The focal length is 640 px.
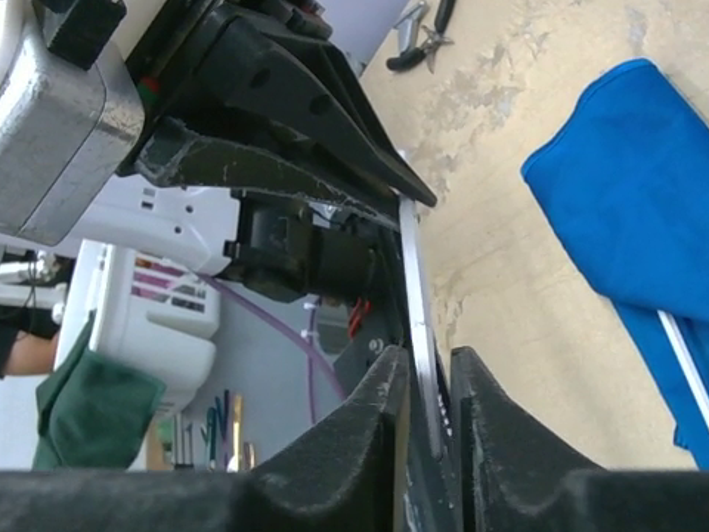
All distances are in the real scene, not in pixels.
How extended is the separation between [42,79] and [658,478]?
0.134 m

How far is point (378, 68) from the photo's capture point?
70.0 centimetres

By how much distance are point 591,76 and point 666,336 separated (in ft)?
0.660

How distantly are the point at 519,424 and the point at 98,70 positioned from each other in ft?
0.378

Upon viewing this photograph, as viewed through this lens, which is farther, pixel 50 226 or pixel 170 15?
pixel 170 15

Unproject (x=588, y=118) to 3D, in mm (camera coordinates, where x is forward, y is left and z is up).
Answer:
(375, -142, 89)

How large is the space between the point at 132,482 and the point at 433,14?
25.55 inches

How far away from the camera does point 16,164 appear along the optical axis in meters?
0.140

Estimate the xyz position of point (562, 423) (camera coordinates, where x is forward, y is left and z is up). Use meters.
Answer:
(0.385, -0.130, -0.098)

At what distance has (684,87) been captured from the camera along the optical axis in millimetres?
358

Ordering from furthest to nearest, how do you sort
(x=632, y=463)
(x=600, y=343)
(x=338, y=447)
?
(x=600, y=343) > (x=632, y=463) > (x=338, y=447)

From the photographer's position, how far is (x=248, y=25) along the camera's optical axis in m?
0.185

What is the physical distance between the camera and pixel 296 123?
0.721ft

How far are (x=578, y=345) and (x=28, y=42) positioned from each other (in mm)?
336

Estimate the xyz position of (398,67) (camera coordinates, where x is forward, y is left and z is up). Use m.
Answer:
(0.649, -0.046, 0.198)

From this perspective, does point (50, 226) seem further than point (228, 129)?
No

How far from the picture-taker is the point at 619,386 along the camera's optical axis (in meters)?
0.354

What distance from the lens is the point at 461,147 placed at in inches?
21.19

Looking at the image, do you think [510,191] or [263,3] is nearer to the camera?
[263,3]

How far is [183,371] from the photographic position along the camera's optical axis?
871mm

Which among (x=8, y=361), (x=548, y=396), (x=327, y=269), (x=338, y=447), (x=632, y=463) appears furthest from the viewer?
(x=8, y=361)

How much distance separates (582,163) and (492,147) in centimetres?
13.2

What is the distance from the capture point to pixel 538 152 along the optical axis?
0.415 m
